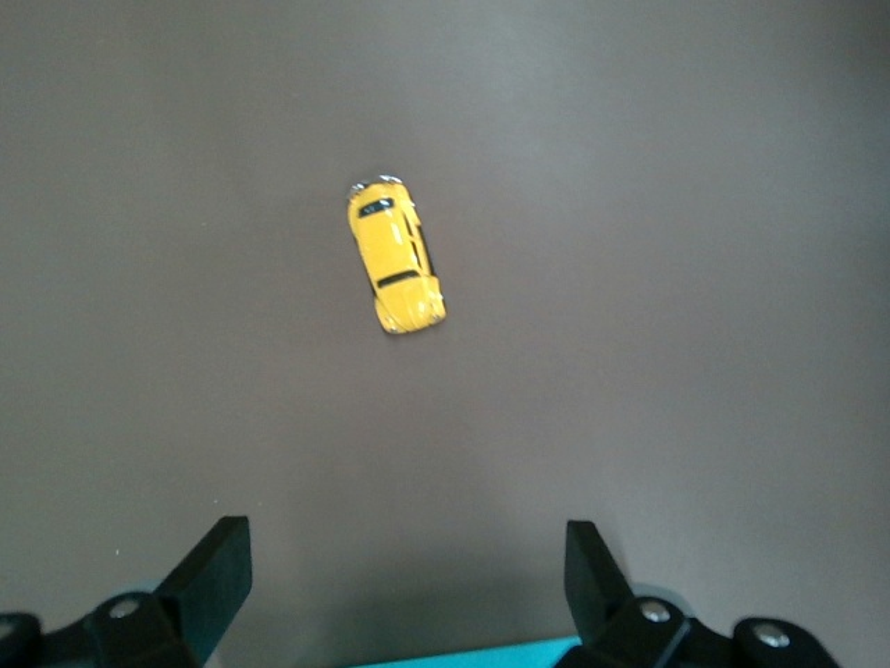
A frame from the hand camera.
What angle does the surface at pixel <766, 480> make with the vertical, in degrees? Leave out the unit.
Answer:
90
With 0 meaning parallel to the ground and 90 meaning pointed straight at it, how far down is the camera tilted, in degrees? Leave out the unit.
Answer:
84
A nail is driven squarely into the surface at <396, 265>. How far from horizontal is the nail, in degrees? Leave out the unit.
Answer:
85
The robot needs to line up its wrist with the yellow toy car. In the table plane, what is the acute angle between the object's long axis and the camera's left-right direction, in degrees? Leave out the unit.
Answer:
73
